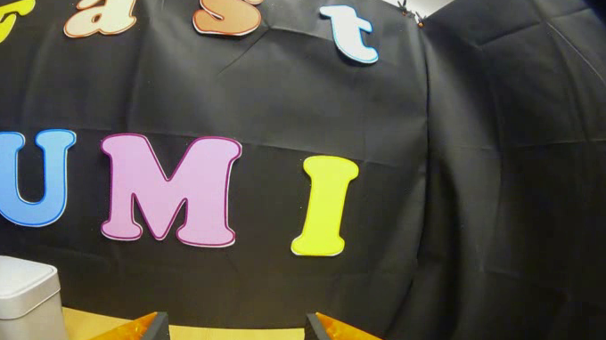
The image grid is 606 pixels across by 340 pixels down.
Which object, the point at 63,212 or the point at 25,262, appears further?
the point at 63,212

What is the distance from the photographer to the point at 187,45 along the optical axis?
0.72 metres

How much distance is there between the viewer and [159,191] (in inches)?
25.17

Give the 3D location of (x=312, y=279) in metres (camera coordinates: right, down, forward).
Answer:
(0.038, 0.342, 0.743)

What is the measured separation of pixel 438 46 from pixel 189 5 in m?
0.89

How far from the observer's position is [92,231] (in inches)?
23.23

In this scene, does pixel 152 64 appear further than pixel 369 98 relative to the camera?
No

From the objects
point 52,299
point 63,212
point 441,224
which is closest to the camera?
point 52,299

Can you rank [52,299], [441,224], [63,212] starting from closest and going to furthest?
[52,299]
[63,212]
[441,224]

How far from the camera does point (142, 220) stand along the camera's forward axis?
626 mm

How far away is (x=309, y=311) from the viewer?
75.0cm

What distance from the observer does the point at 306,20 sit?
826 millimetres

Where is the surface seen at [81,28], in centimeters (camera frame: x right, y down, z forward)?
(-65.2, -56.9, 60.6)

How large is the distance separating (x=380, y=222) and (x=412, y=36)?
0.80 meters

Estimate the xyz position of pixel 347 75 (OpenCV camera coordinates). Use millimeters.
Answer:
(147, -325, 824)

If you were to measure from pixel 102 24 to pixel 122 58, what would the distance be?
0.19m

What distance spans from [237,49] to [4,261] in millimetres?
873

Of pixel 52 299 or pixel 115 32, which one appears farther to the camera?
pixel 115 32

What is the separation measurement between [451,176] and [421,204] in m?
0.14

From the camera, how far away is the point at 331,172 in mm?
758

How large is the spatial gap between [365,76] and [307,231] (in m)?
0.56

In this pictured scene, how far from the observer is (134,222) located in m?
0.62

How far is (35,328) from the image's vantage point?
249 millimetres
